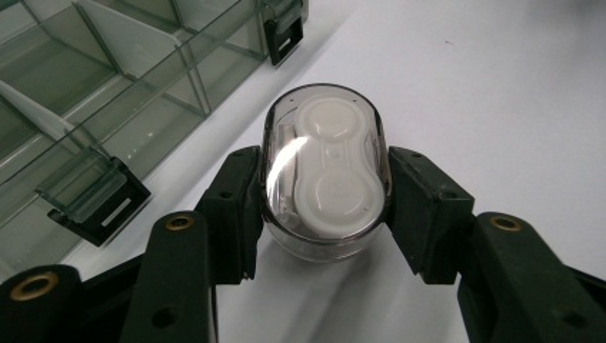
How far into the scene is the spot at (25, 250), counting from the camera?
approximately 10.0 cm
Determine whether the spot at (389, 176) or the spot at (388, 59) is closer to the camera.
the spot at (389, 176)
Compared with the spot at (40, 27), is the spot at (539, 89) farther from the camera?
yes
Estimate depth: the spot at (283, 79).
approximately 16.6 cm
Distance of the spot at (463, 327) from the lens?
approximately 10.1 cm
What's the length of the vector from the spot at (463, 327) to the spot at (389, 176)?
approximately 5.7 cm
